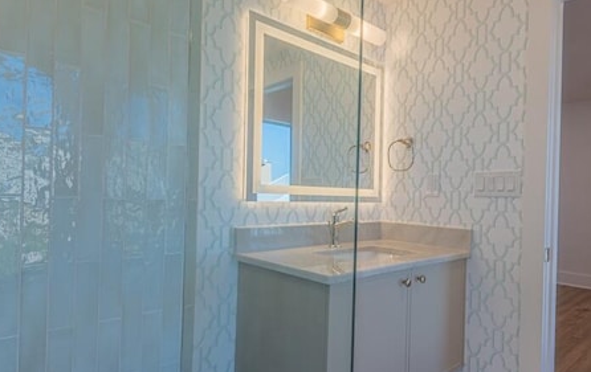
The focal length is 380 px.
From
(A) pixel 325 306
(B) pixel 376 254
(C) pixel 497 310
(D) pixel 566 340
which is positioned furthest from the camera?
(D) pixel 566 340

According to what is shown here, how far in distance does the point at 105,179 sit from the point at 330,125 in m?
1.12

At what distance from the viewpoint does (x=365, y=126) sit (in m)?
2.28

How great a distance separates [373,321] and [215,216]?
812 millimetres

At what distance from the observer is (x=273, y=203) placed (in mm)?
1899

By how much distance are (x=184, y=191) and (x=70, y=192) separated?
0.41 meters

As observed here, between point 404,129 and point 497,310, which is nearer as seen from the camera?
point 497,310

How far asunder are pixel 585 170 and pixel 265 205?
4861mm

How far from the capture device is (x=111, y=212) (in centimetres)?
153

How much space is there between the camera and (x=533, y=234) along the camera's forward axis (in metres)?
1.53

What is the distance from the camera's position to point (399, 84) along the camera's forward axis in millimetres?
2259

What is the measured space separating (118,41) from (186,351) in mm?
1268

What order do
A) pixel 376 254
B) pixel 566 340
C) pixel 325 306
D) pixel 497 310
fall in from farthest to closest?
pixel 566 340, pixel 376 254, pixel 497 310, pixel 325 306

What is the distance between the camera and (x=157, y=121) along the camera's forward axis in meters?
1.65

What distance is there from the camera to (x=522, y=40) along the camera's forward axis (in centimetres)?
165

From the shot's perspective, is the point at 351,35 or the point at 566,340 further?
the point at 566,340

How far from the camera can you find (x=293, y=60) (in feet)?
6.55

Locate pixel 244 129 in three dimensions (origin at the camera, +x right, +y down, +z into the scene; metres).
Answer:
(-0.22, -0.26, 1.82)

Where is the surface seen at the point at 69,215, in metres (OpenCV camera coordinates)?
(-0.78, 0.11, 1.44)

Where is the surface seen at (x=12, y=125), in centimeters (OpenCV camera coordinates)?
(-90, -19, 136)

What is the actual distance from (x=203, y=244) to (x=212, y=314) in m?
0.32

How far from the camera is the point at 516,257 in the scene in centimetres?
161

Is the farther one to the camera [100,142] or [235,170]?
[235,170]
